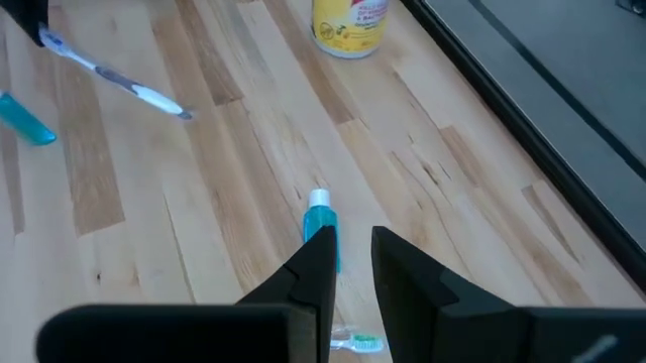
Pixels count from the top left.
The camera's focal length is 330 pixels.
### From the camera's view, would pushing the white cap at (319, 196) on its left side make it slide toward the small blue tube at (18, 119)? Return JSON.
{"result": "no"}

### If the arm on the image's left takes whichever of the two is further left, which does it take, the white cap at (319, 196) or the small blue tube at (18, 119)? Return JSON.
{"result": "the small blue tube"}

